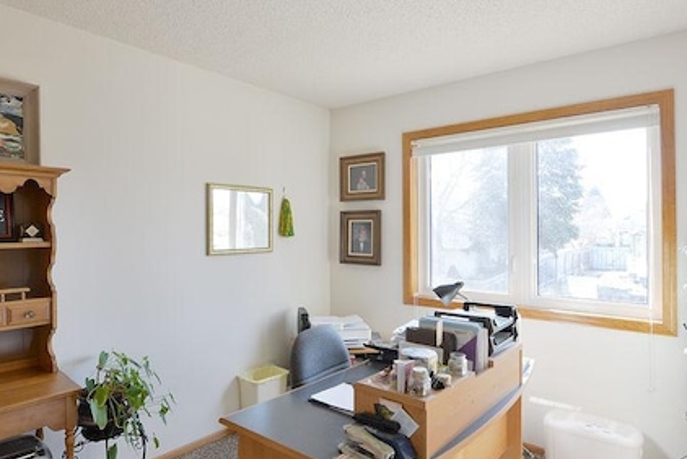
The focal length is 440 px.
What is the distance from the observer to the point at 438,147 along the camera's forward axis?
3.32 m

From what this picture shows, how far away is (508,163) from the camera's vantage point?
309 centimetres

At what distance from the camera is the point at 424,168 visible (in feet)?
11.5

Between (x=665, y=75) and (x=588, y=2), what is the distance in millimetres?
756

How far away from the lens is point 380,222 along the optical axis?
11.8ft

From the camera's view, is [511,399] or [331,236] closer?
[511,399]

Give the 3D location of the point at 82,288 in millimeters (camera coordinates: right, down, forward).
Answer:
(-1405, 319, 2272)

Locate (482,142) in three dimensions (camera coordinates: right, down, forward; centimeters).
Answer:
(94, -60, 312)

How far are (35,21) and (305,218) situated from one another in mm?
2204

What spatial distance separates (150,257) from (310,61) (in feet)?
5.14

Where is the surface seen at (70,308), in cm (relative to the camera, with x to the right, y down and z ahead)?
(-144, 42, 222)

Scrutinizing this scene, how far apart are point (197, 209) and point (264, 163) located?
27.2 inches

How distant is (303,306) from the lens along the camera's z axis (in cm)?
364

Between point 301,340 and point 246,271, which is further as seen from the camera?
point 246,271

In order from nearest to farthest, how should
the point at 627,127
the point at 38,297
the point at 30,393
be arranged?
the point at 30,393
the point at 38,297
the point at 627,127

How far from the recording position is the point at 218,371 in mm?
2977

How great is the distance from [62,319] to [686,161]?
3389 millimetres

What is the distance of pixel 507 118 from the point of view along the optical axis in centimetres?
302

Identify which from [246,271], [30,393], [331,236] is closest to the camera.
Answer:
[30,393]

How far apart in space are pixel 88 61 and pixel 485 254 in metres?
2.78

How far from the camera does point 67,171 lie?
2.02m

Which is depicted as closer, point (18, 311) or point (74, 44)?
point (18, 311)

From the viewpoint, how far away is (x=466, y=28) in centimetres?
239
